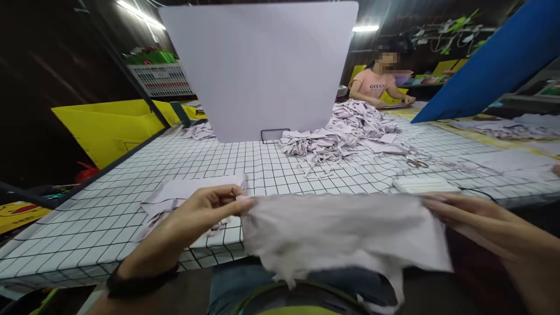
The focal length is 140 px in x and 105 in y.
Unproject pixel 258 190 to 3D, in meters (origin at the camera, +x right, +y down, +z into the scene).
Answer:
(-0.056, 0.141, 0.451)

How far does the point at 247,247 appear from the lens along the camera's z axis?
21.3 cm

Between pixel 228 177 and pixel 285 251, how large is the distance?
36.2cm

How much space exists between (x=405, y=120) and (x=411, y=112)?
235mm

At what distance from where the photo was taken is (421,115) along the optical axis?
806 mm

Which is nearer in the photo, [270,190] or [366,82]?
[270,190]

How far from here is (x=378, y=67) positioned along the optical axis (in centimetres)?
113.1

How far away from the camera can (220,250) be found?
342 millimetres

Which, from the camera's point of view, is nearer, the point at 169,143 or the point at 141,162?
the point at 141,162

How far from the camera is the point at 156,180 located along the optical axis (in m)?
0.532

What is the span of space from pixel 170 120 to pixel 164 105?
138mm

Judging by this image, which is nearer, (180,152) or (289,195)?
(289,195)

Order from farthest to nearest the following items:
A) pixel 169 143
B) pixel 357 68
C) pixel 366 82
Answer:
1. pixel 357 68
2. pixel 366 82
3. pixel 169 143

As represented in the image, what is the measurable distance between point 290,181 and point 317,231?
0.922 ft

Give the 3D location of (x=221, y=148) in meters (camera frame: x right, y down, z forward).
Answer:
(-0.280, -0.065, 0.717)

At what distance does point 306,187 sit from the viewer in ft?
1.488

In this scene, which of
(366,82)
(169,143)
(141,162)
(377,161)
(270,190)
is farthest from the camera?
(366,82)

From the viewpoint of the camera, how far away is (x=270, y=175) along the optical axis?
51.2 centimetres

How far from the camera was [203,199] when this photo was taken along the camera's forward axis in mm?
187

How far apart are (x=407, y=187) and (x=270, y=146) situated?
21.64 inches

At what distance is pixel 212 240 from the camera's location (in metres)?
0.324

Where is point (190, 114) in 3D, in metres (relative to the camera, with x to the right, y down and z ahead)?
(-0.815, -0.559, 1.317)

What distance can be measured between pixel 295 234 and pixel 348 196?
0.108 m
